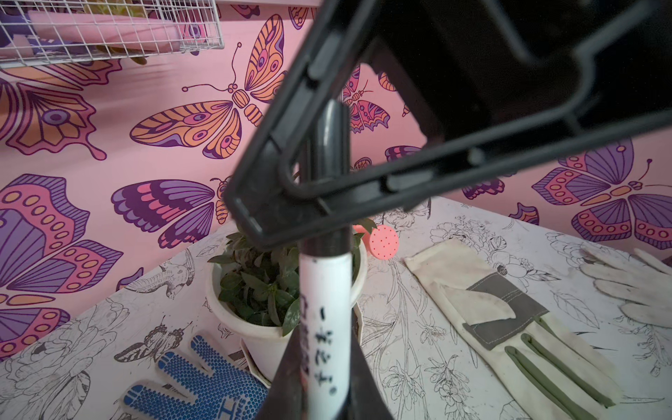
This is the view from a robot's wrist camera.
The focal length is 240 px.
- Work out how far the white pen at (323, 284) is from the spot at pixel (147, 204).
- 0.476 m
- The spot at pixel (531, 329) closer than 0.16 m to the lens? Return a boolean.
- False
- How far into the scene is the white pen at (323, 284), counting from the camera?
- 0.054 m
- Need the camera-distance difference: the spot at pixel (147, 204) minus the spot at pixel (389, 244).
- 0.113 m
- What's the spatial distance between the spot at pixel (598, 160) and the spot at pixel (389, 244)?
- 0.442 m
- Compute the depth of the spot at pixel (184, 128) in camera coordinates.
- 0.430 m
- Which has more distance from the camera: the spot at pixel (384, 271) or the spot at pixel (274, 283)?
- The spot at pixel (384, 271)
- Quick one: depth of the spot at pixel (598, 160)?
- 0.421 m
